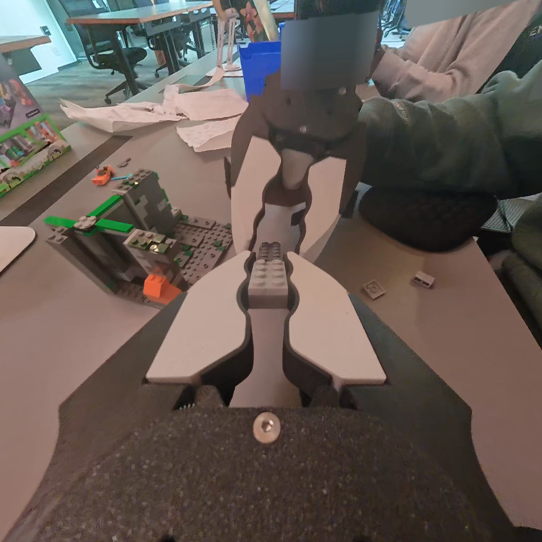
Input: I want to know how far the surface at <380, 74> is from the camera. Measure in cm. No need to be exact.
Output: 67
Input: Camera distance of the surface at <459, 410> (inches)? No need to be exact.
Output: 6
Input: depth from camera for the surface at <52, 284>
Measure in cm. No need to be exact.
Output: 24
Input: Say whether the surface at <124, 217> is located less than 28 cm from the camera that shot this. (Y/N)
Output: Y.
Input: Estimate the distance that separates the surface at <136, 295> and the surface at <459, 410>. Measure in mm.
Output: 279
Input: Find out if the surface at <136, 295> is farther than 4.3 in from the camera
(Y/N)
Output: Y.
